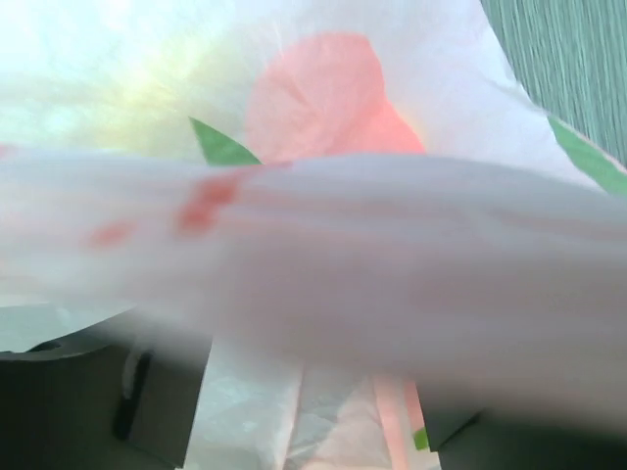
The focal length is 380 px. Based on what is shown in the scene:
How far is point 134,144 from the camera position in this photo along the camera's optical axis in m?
0.20

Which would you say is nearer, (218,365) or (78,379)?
(78,379)

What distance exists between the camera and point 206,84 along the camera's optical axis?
0.19 metres

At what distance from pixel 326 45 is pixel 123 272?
0.16 meters

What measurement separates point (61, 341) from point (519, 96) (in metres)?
0.23

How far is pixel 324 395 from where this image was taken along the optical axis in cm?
22.7

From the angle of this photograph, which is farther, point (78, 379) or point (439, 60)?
point (439, 60)

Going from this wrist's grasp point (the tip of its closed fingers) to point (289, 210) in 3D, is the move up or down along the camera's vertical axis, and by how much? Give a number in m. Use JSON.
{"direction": "up", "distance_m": 0.031}

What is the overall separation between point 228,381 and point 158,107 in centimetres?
15.8

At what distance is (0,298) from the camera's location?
0.21 m

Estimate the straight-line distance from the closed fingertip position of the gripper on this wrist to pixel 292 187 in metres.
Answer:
0.07

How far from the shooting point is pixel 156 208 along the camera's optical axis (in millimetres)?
202

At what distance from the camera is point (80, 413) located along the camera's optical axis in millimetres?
65

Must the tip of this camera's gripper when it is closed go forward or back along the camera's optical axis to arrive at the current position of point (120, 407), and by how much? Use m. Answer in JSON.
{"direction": "back", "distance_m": 0.072}

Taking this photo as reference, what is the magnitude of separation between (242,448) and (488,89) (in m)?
0.25

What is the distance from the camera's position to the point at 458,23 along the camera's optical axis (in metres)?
0.20

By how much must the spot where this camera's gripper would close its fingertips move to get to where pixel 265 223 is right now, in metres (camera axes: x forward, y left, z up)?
(0.044, 0.022, 0.023)

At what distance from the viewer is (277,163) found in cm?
20.8

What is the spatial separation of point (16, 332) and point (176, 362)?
171 millimetres

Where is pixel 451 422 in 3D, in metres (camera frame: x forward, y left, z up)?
(0.097, -0.035, -0.048)

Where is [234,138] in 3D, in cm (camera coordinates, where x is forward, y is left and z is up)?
(20.2, 4.2, 5.1)

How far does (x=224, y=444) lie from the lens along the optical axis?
234 millimetres

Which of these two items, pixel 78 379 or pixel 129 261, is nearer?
pixel 78 379

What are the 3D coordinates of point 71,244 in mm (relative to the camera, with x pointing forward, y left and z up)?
(204, 131, -5)

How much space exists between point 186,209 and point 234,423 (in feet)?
0.44
